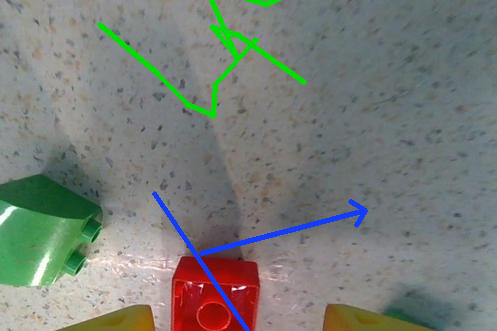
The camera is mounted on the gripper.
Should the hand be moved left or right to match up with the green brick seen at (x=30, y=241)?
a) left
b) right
a
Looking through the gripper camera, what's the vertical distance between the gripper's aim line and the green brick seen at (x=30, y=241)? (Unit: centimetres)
Up by 1.2 cm
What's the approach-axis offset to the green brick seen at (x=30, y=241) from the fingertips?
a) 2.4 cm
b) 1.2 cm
a
